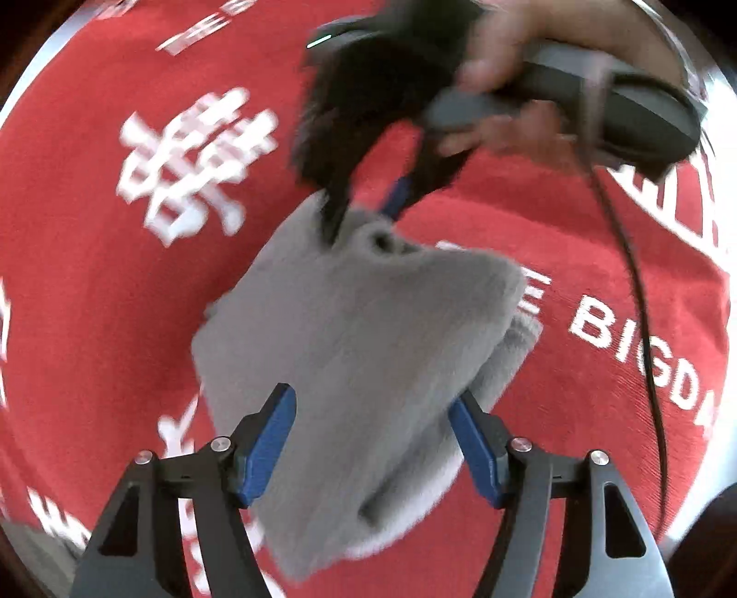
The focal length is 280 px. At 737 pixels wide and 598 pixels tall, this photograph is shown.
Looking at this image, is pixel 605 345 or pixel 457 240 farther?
pixel 457 240

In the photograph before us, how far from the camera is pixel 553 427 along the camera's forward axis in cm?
14.6

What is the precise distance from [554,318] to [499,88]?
0.158 m

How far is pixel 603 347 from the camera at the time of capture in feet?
0.495

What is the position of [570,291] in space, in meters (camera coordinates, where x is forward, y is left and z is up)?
(0.179, -0.154, 0.015)

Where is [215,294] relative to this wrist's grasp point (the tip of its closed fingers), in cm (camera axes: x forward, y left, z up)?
(15.7, 17.6, 5.4)

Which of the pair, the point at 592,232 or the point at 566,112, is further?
the point at 592,232

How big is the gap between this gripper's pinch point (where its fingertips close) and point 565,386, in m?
0.135

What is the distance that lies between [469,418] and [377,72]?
0.487ft

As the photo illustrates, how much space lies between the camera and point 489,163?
26.0 centimetres

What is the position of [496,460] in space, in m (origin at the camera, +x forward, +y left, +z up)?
(0.068, -0.037, -0.044)

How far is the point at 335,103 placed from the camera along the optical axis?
107mm

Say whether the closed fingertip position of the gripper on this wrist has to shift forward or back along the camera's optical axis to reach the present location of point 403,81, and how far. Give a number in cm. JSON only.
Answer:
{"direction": "back", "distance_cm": 3.6}

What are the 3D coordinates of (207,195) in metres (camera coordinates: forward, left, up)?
(0.233, 0.163, 0.116)

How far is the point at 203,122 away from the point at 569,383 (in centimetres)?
38.3

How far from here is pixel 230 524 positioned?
46 mm

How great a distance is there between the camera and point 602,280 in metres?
0.169

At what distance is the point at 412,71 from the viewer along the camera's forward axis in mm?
90

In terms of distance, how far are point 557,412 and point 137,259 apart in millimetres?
382

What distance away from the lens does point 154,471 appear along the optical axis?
0.188ft

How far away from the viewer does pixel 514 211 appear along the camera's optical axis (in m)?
0.234

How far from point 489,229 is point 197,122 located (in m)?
0.304

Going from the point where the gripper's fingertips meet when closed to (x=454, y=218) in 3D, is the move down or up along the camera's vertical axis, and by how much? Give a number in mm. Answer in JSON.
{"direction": "up", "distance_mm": 127}

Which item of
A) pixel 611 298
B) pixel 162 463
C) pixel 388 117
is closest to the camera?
pixel 162 463

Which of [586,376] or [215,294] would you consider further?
[215,294]

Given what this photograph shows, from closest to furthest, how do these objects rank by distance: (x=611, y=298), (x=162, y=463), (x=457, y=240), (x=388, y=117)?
(x=162, y=463)
(x=388, y=117)
(x=611, y=298)
(x=457, y=240)

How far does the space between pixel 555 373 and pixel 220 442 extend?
0.638ft
